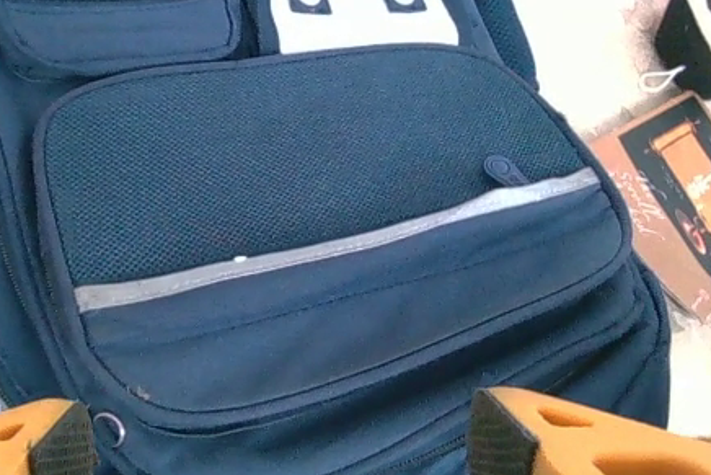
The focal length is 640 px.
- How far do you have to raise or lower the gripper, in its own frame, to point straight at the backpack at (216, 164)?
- down 2.9 centimeters
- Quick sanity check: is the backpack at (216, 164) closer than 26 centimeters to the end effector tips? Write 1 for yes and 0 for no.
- 1
